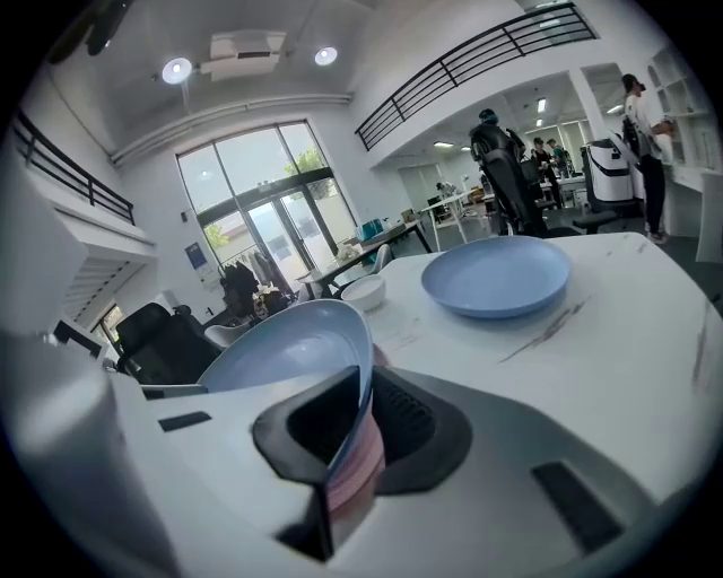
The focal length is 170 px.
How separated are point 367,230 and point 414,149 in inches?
121.19

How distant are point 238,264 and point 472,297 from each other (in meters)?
3.681

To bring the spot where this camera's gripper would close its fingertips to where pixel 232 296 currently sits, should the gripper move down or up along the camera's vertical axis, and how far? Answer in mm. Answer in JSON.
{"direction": "down", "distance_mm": 162}

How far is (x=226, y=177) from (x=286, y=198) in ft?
4.772

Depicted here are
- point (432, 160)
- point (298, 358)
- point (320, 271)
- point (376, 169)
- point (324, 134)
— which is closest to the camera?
point (298, 358)

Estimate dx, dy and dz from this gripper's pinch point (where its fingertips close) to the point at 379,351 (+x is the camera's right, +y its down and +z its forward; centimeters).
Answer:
(2.3, 4.0, 12.2)

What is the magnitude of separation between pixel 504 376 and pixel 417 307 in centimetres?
17.6

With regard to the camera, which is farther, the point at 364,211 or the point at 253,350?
the point at 364,211

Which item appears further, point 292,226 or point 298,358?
point 292,226

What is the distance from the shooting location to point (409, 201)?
5446mm

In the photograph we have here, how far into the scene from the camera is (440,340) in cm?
20.5

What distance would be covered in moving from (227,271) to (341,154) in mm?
4083

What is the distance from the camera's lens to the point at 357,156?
4.243 metres

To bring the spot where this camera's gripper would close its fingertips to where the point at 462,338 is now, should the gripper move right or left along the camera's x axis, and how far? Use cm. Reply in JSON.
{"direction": "right", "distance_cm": 12.5}

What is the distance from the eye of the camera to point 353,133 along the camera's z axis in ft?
13.362

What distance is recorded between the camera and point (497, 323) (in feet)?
0.589

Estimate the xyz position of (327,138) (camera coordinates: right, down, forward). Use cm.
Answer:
(-108.8, -397.4, 370.3)

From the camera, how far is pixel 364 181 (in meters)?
4.436

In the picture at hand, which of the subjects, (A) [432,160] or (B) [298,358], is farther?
(A) [432,160]

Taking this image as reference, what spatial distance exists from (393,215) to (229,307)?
4919 millimetres

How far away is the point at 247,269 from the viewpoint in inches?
112.96

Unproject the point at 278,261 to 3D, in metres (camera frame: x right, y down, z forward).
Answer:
(-2.009, -0.534, 3.580)

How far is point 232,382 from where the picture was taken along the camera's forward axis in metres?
0.138

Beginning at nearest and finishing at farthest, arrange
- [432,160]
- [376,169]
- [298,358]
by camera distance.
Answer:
1. [298,358]
2. [376,169]
3. [432,160]

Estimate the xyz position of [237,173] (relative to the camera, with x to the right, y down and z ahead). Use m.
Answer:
(-2.884, -2.492, 2.843)

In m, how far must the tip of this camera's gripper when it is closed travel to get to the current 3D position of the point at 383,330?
0.171

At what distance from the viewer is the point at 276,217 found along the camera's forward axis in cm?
347.7
